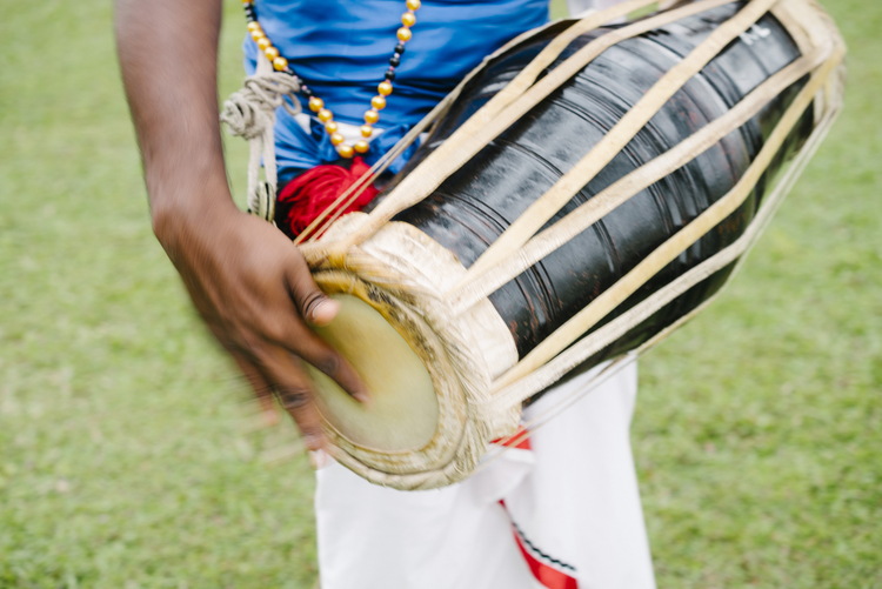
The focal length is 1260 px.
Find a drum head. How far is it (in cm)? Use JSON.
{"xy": [382, 379], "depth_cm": 99.9}
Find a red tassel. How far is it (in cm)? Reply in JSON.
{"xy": [319, 194], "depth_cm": 109.9}
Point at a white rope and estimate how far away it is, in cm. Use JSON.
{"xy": [260, 129], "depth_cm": 107.5}
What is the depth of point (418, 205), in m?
0.99
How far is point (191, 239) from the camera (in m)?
0.89
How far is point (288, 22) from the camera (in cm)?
113.0
